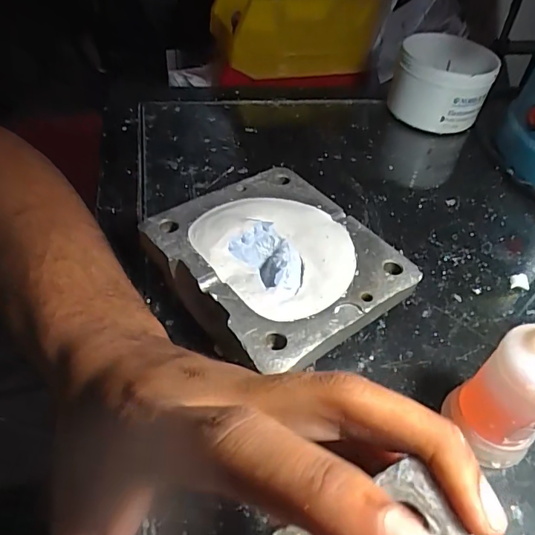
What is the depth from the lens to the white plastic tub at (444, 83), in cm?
46.6
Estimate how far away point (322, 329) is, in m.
0.261
